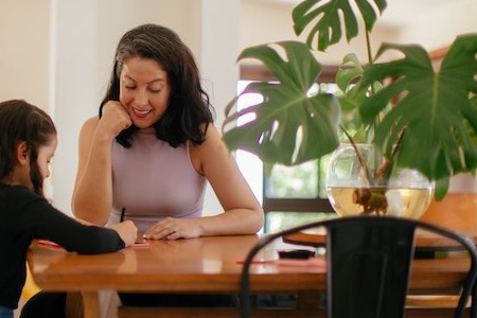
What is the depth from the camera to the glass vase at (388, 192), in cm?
193.8
